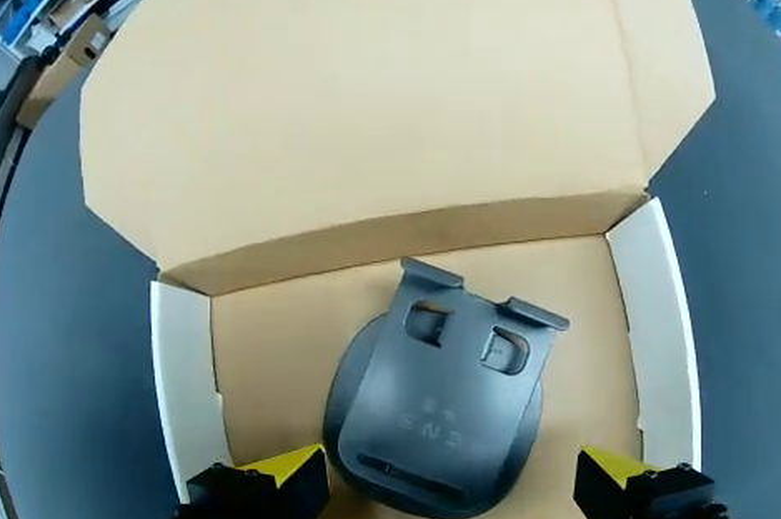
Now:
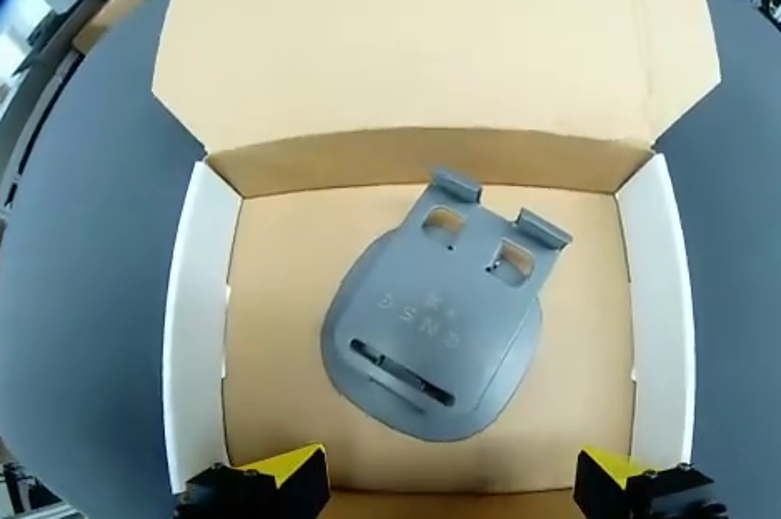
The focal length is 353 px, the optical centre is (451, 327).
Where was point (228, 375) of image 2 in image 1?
out of view
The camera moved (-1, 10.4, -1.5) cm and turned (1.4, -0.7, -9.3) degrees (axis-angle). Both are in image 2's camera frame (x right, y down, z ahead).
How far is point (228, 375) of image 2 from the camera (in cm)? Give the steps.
In image 1: out of view, so can't triangulate
Depth: about 13.5 cm
